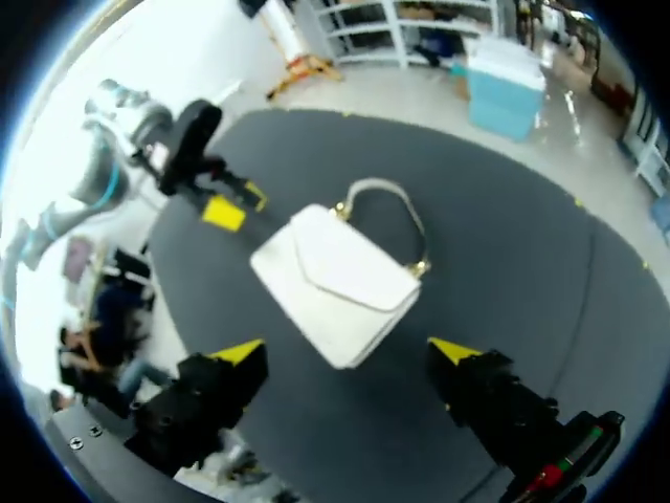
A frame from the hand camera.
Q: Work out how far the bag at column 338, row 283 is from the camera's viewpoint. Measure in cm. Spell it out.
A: twenty-five centimetres
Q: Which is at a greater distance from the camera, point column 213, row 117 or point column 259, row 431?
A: point column 259, row 431
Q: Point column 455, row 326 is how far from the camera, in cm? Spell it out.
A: twenty-five centimetres
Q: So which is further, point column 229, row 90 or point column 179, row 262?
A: point column 229, row 90
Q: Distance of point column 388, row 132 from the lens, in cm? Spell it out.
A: forty-two centimetres
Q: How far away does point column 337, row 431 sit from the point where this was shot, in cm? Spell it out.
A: twenty-four centimetres
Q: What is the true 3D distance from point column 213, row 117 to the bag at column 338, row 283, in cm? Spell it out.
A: twenty-six centimetres
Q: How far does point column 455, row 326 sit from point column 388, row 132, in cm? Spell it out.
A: forty centimetres
